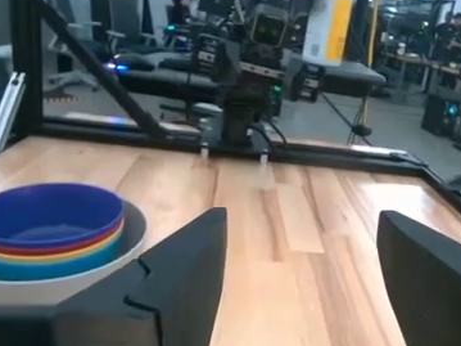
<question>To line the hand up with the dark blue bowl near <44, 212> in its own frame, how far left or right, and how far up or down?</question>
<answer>Left: 0.223 m, down: 0.133 m</answer>
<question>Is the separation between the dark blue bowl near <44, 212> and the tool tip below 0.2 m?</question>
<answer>No</answer>
